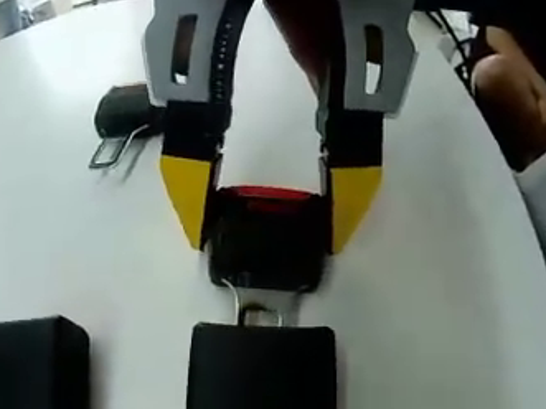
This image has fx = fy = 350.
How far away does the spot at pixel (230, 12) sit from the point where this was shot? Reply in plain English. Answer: The spot at pixel (230, 12) sits 12.3 centimeters from the camera.
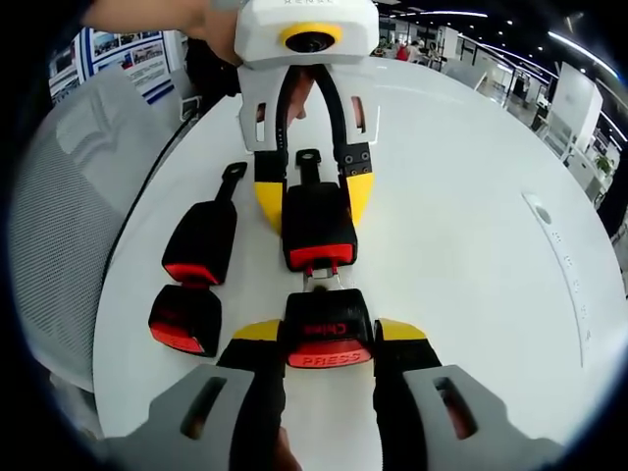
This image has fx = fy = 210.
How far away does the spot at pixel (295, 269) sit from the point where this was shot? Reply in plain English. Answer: The spot at pixel (295, 269) sits 14.6 centimeters from the camera.
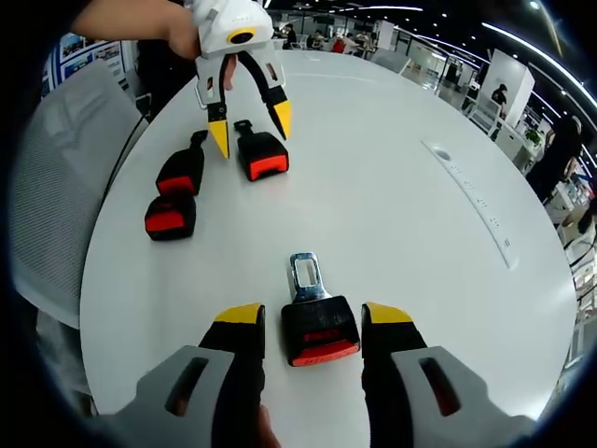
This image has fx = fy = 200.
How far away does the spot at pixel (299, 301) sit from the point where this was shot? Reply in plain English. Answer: The spot at pixel (299, 301) sits 14.3 centimeters from the camera.
